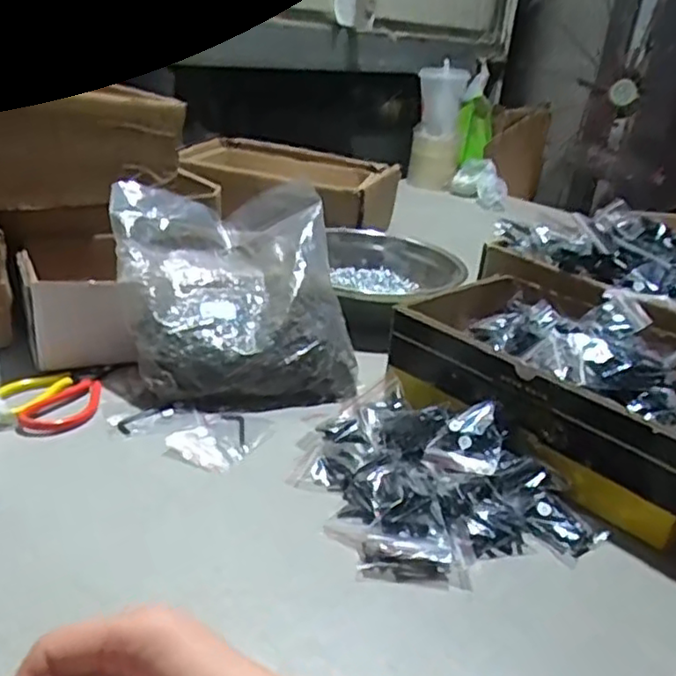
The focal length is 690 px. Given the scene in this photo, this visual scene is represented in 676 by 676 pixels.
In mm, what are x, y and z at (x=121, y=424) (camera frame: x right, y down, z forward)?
(-194, 78, 622)

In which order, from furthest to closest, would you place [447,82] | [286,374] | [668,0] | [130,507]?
[668,0] → [447,82] → [286,374] → [130,507]

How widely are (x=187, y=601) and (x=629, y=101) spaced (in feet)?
6.094

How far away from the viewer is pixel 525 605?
18.83 inches

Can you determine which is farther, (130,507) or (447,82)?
(447,82)

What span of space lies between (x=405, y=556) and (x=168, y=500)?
0.186 m

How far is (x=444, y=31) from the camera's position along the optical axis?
1.632 m

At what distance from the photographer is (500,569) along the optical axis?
1.655 feet

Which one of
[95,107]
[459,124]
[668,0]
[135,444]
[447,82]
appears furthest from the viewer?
[668,0]

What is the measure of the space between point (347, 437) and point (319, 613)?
18.6 centimetres

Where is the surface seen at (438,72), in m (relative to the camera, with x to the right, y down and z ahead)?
(0.221, -0.582, 1.523)

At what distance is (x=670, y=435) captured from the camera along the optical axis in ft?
1.661

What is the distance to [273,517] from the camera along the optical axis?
52.9cm

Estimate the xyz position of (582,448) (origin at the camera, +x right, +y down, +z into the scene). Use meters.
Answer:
(0.215, 0.097, 0.610)

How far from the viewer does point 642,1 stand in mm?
2312

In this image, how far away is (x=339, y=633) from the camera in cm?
43.9

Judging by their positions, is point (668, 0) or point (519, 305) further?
point (668, 0)

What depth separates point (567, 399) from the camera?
1.845ft

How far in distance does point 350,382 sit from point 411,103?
1297mm

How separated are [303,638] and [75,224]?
0.570m

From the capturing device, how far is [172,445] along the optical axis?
59.3 centimetres

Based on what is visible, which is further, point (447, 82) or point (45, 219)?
point (447, 82)

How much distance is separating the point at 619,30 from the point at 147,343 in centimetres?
231.5
